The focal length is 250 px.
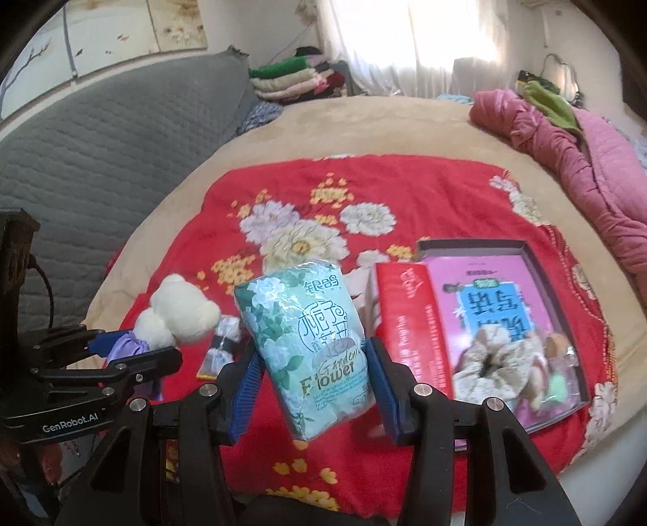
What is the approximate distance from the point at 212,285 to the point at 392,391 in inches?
15.58

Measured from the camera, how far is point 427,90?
1.888 metres

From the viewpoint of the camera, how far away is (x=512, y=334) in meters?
0.260

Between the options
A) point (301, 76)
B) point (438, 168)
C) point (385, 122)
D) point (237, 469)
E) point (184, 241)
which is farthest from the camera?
point (301, 76)

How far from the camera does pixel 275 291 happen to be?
106 millimetres

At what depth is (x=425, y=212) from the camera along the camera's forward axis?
45.6 centimetres

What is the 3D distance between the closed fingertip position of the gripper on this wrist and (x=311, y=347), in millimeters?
32

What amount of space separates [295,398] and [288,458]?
19.2 cm

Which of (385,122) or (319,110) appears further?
(319,110)

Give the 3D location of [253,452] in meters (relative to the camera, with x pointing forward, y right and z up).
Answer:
(0.222, -0.073, -0.195)

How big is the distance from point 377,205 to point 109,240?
2.381ft

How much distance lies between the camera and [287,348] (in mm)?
96

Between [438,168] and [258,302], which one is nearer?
[258,302]

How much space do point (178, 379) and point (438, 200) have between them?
22.92 inches

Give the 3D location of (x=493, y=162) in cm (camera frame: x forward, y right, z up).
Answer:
(58.7, 55.5, 36.3)

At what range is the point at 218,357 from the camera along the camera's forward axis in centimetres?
29.9

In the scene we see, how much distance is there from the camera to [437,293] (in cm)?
32.8

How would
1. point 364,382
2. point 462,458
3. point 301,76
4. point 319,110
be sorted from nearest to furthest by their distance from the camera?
point 364,382 < point 462,458 < point 319,110 < point 301,76

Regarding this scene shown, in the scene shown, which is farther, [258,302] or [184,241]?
[184,241]

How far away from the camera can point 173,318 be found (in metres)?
0.142

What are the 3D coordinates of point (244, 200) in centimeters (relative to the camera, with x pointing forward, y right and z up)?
(58.2, -18.5, 18.9)

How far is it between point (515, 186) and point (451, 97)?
66.60 inches

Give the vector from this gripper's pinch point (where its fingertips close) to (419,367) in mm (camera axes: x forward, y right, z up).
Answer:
(63, 85, -41)

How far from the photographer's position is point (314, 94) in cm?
146.6

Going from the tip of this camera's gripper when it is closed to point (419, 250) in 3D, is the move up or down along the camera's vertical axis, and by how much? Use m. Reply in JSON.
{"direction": "up", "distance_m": 0.076}

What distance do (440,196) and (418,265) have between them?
31.3 centimetres

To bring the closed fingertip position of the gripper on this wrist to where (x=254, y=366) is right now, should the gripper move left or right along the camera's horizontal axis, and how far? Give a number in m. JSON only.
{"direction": "left", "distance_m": 0.028}
